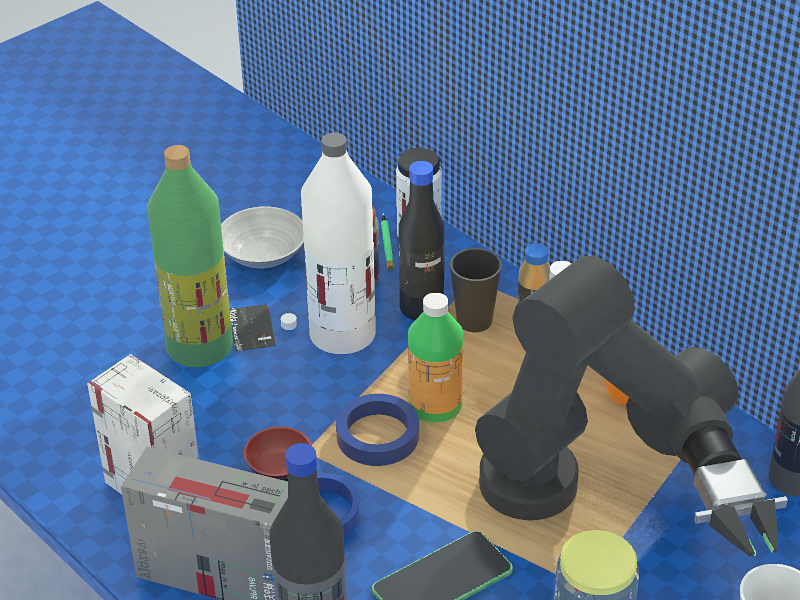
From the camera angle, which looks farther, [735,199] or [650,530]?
[735,199]

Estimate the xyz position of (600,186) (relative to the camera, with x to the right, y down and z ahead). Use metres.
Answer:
(0.310, -0.175, 2.607)

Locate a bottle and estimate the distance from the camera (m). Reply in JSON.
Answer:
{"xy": [339, 251], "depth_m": 2.098}

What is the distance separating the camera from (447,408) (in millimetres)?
2100

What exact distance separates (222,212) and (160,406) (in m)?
0.598

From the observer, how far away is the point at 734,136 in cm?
234.2

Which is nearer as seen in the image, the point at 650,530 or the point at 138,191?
the point at 650,530

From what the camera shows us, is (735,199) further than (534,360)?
Yes

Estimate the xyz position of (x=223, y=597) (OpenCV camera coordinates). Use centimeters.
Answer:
(-19.8, 33.4, 189.4)

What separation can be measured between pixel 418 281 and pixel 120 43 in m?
0.860

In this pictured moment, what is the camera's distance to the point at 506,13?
258.5 cm

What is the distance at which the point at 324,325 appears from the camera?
2185mm

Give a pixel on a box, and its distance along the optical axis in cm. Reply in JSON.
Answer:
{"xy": [139, 417], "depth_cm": 188.8}

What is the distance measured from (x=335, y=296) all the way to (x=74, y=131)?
67.3 cm

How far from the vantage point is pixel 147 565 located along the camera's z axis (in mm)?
1905

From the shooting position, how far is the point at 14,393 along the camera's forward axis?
2161mm

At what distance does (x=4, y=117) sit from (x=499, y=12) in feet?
2.586

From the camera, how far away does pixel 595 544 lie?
181.4 centimetres

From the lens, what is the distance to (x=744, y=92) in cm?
228.9
